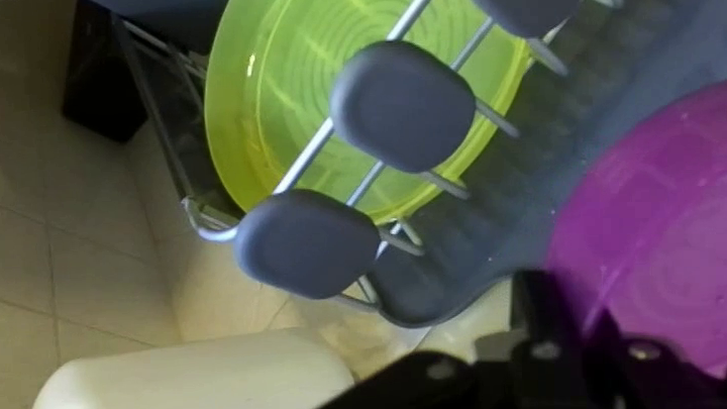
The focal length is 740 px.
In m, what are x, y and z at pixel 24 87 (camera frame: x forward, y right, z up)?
(0.763, -0.332, 0.114)

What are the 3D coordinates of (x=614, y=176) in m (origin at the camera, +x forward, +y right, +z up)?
(0.154, 0.053, 0.006)

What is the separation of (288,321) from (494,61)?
23.4 cm

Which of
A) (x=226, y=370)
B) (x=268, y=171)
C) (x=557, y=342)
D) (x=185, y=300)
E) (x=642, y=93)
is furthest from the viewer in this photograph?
(x=185, y=300)

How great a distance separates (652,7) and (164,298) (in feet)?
1.409

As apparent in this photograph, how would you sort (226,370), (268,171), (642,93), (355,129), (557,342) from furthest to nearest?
1. (268,171)
2. (226,370)
3. (642,93)
4. (355,129)
5. (557,342)

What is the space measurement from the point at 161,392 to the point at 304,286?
9.5 centimetres

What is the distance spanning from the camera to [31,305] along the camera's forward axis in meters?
0.488

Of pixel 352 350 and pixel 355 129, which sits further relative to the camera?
pixel 352 350

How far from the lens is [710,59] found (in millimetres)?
289

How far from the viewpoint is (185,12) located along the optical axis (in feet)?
1.772

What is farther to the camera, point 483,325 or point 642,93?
point 483,325

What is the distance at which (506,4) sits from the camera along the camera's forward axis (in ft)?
0.804

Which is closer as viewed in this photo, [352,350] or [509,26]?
[509,26]

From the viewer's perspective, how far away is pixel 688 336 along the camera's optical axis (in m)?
0.195

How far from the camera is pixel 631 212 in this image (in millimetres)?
138

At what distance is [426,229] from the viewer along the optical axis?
0.359 meters

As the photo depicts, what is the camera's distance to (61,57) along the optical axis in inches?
35.26

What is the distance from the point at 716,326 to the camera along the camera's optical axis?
195 millimetres

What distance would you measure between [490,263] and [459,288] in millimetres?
19

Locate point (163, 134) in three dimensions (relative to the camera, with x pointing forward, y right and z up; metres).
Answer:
(0.392, -0.102, 0.035)

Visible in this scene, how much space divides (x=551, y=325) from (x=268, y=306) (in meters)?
0.375

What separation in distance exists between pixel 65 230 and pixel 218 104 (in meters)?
0.248
